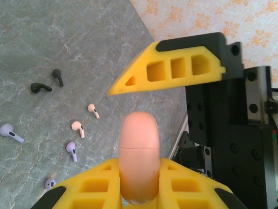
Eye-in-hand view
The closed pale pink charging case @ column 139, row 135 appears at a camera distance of 0.078 m.
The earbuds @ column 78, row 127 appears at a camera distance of 0.298 m.
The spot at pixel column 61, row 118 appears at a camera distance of 0.292 m.
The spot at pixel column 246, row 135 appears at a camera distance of 0.104 m.
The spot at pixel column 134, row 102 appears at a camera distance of 0.441 m.
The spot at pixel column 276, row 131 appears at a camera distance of 0.105 m.
